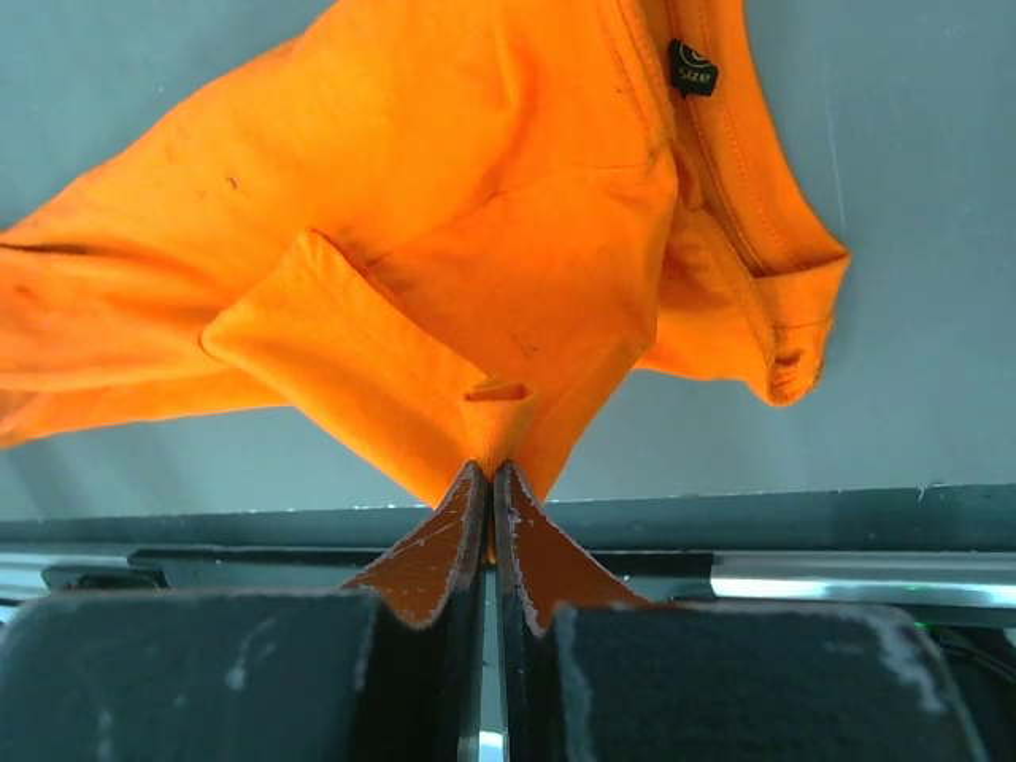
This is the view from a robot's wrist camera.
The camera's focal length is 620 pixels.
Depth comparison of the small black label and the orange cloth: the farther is the orange cloth.
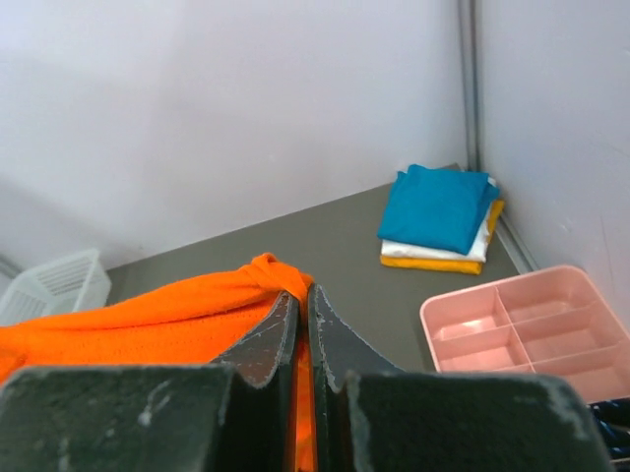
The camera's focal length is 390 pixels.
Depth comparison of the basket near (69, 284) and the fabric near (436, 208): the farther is the basket.
